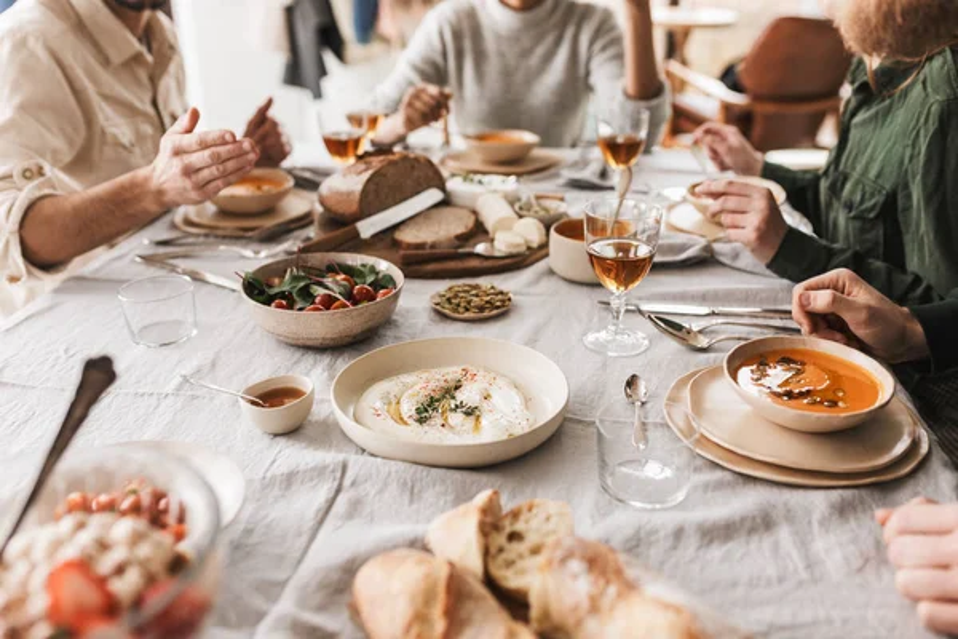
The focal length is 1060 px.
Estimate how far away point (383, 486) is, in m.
0.96
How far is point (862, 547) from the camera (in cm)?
89.1
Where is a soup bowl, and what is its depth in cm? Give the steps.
Location: (799, 412)
Edge pixels: (724, 371), (893, 396)
Size in pixels = √((893 − 724)² + (396 − 371)²) = 171 px
Physical size ≈ 16.1 cm
Distance = focal length × physical size ÷ size in pixels = 1060 × 16.1 ÷ 171 = 99.8 cm
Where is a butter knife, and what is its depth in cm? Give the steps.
Location: (706, 310)
Edge pixels: (599, 302), (791, 313)
Size in pixels = √((791 − 599)² + (313 − 302)²) = 192 px
Physical size ≈ 23.5 cm
Distance = focal length × physical size ÷ size in pixels = 1060 × 23.5 ÷ 192 = 129.7 cm
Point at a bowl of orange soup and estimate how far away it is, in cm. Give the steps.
Location: (808, 382)
Edge pixels: (724, 366), (893, 395)
Size in pixels = √((893 − 724)² + (395 − 366)²) = 171 px
Physical size ≈ 17.0 cm
Distance = focal length × physical size ÷ size in pixels = 1060 × 17.0 ÷ 171 = 105.4 cm
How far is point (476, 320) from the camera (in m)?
1.29
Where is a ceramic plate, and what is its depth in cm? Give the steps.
Location: (784, 472)
Edge pixels: (669, 424), (906, 475)
Size in pixels = √((906 − 669)² + (475 − 424)²) = 242 px
Physical size ≈ 22.3 cm
Distance = focal length × physical size ÷ size in pixels = 1060 × 22.3 ÷ 242 = 97.7 cm
